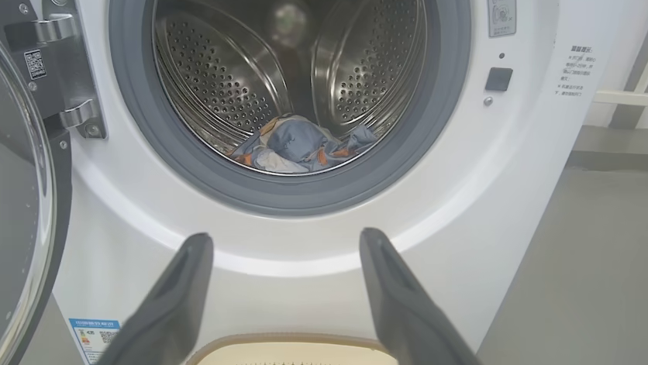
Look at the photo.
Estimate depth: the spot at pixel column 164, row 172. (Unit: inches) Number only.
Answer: 15
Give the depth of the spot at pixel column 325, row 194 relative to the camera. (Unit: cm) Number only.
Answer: 41
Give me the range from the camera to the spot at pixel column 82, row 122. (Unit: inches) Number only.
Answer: 12
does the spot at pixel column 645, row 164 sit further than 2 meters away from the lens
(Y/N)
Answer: N
